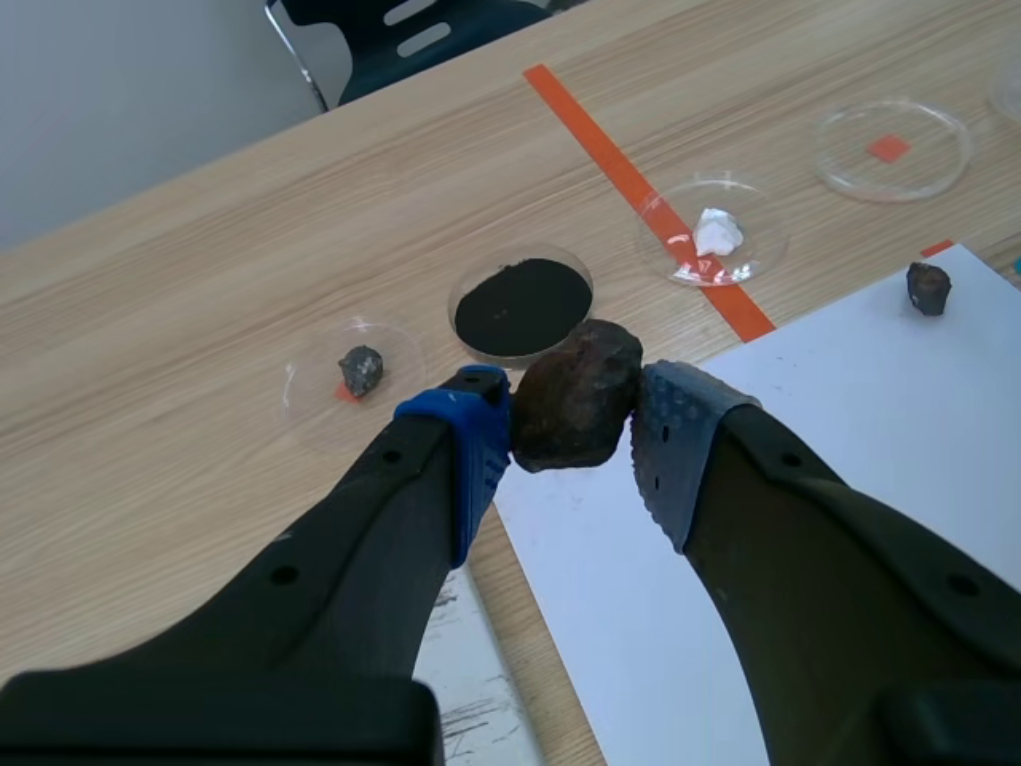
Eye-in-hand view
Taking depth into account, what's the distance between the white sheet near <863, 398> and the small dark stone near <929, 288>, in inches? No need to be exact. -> 3 inches.
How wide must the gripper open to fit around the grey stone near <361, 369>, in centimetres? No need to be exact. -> 3 centimetres.
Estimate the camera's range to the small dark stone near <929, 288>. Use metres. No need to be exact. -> 0.32 metres.
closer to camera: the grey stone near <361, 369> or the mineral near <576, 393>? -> The mineral.
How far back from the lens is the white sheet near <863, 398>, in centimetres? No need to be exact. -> 31 centimetres.
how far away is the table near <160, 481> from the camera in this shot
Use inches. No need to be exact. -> 15 inches.
